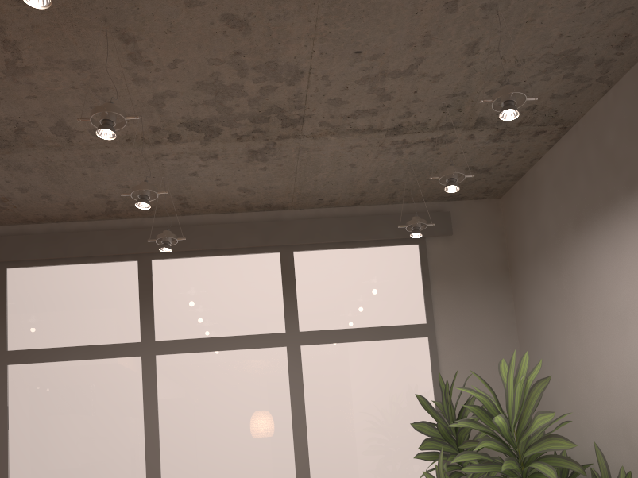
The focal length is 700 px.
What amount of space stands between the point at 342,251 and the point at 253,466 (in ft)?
5.45

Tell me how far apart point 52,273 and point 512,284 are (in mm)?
3305

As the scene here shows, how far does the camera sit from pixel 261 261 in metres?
5.07

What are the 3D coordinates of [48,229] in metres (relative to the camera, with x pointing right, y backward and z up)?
(-1.94, -5.01, 0.07)

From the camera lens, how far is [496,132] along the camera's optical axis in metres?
4.16

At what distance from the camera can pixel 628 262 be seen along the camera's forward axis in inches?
141

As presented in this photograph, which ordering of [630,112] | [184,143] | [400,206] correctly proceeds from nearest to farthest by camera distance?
[630,112], [184,143], [400,206]

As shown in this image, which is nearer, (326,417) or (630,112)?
(630,112)

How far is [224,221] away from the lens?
16.8ft

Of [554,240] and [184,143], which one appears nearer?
[184,143]

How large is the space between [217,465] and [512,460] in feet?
7.32

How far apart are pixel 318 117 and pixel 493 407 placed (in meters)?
1.72

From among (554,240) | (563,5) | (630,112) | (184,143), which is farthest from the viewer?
(554,240)

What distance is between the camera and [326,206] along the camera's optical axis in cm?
520

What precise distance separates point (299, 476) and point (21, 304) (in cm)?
229

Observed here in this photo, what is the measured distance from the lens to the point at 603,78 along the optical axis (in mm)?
3632

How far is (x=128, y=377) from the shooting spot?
476 cm

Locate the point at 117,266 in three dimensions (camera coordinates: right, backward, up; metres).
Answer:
(-1.44, -4.97, -0.19)

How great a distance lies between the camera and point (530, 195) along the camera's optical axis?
4.81 metres

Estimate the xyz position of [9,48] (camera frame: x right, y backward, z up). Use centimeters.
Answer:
(-126, -291, 77)

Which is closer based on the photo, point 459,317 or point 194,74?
point 194,74

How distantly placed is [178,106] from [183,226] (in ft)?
5.43

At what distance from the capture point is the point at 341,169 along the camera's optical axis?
4508 mm
